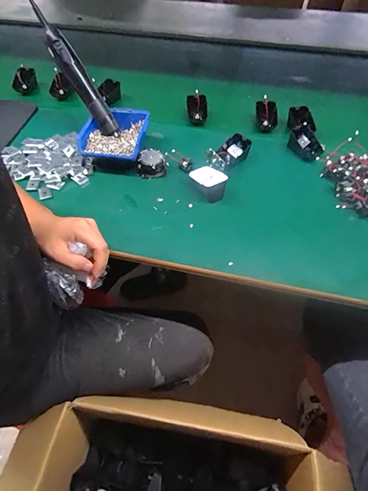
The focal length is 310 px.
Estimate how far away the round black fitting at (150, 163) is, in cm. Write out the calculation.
Endpoints: (151, 148), (151, 178)
Physical size ~ 5.6 cm
Size in pixels = 178 - 148 = 30 px
Depth = focal length * physical size / size in pixels = 310 * 5.6 / 30 = 57.9 cm
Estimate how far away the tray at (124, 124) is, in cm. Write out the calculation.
Endpoints: (77, 134), (145, 134)
Physical size ~ 12.9 cm
Size in pixels = 145 - 77 = 68 px
Depth = focal length * physical size / size in pixels = 310 * 12.9 / 68 = 58.8 cm
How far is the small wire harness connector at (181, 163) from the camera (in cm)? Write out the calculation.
Endpoints: (167, 152), (188, 173)
Physical size ~ 5.6 cm
Size in pixels = sqrt((188 - 167)**2 + (173 - 152)**2) = 30 px
Depth = focal length * physical size / size in pixels = 310 * 5.6 / 30 = 57.9 cm
